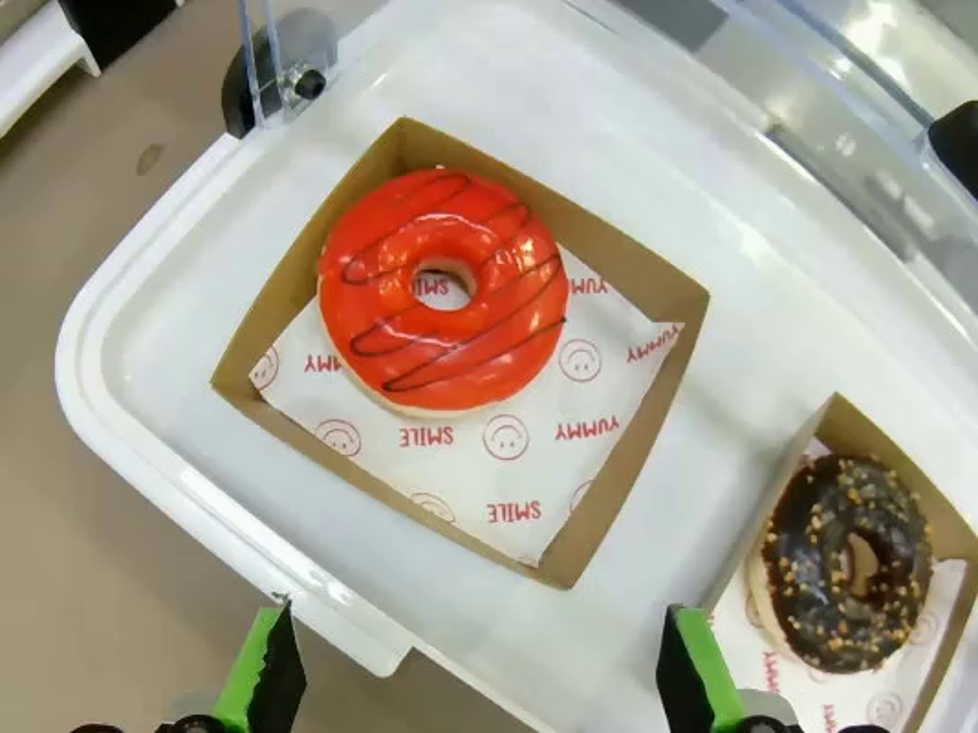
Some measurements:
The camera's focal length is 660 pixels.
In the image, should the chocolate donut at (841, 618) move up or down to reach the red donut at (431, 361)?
Up
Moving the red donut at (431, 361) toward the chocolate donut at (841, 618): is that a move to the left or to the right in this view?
Right
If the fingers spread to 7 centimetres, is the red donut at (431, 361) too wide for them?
Yes
